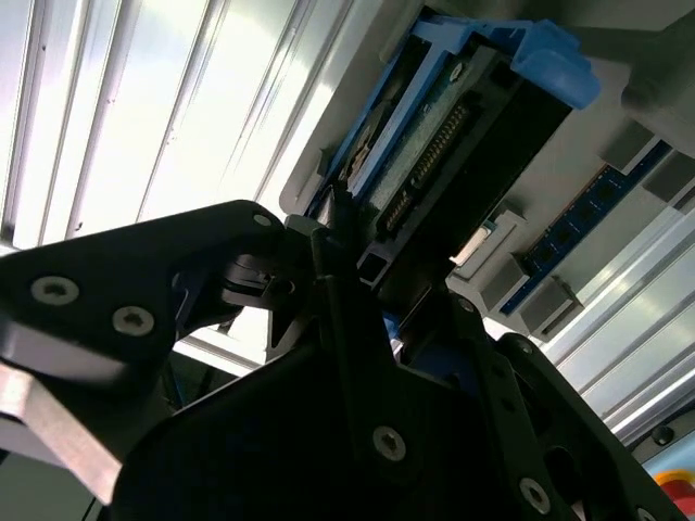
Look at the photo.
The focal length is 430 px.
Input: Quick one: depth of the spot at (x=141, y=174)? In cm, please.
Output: 26.8 cm
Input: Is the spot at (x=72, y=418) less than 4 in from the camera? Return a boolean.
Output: true
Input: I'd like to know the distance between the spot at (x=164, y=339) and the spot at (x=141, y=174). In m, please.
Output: 0.233 m
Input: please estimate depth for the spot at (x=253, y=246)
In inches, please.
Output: 4.0 in
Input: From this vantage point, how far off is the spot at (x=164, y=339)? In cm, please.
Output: 6.8 cm
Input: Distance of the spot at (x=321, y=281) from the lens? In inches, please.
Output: 3.8 in
